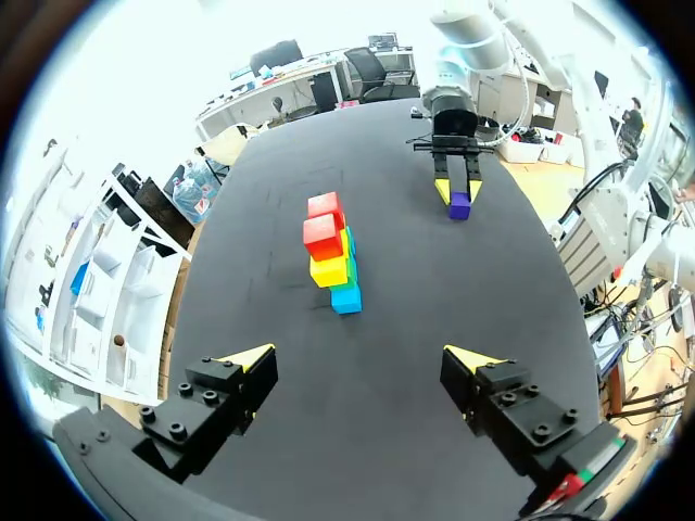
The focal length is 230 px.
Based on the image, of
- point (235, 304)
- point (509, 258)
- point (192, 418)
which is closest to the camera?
point (192, 418)

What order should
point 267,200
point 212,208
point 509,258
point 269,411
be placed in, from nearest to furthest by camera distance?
1. point 269,411
2. point 509,258
3. point 267,200
4. point 212,208

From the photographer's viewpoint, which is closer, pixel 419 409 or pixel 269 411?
pixel 419 409

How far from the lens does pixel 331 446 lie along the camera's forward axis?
0.658ft

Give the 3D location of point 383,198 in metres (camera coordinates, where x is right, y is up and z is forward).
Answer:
(0.044, 0.115, 0.377)

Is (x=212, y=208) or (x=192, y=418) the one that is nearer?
(x=192, y=418)

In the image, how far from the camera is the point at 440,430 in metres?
0.191

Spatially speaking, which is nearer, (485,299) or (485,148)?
(485,299)

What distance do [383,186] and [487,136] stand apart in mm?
1673

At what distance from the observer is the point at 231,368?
68mm

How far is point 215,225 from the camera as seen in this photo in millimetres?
439

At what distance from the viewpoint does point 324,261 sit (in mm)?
218

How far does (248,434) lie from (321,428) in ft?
0.357

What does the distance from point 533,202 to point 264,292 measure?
173.4 centimetres

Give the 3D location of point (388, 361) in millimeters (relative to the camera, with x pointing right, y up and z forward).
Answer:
(35, -111, 245)

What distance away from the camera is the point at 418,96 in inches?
56.49

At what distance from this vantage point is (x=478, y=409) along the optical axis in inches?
2.41

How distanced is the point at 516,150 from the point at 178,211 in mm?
2954

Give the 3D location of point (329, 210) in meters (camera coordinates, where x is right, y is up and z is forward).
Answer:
(-0.029, 0.057, 0.230)

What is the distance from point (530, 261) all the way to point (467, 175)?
16.3cm

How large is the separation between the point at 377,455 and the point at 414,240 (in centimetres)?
28.7

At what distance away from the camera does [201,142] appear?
6.847 feet

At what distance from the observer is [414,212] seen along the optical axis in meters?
0.349
